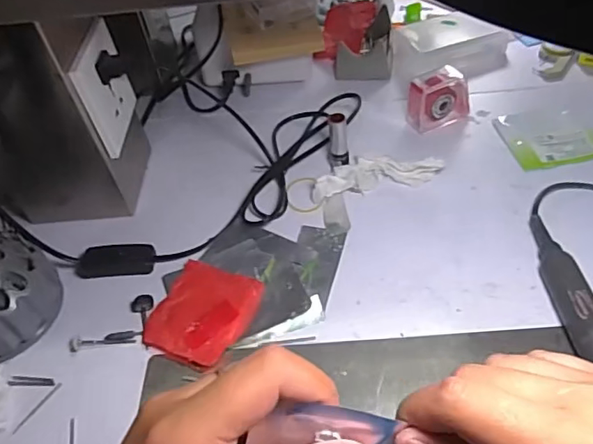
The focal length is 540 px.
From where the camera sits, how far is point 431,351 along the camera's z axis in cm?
39.1

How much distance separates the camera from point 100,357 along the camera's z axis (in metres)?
0.420

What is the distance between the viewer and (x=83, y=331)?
43.5cm

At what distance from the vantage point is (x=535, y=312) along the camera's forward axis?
0.402 m

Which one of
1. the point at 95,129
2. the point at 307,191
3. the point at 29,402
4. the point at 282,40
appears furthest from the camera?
the point at 282,40

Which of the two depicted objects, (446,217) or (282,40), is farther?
(282,40)

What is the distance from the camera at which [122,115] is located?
1.611ft

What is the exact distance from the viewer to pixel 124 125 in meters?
0.494

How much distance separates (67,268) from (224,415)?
0.332 m

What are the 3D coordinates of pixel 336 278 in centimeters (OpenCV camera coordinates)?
(3.3, 4.7, 44.4)

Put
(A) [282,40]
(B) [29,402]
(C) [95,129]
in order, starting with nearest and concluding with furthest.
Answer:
(B) [29,402], (C) [95,129], (A) [282,40]

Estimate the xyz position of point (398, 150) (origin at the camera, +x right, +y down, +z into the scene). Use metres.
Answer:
(0.103, -0.072, 0.543)

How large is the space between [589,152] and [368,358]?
0.303 metres

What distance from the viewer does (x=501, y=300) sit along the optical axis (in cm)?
41.2

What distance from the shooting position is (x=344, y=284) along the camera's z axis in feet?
1.441

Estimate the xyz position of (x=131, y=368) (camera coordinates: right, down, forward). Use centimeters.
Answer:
(-12.3, 11.0, 41.0)

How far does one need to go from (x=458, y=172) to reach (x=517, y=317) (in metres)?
0.161

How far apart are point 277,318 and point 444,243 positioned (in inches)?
6.13

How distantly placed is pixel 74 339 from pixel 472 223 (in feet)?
1.118

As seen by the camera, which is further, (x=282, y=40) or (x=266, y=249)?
(x=282, y=40)

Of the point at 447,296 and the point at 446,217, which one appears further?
the point at 446,217

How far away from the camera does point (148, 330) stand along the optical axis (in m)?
0.429

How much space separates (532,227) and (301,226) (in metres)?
0.199
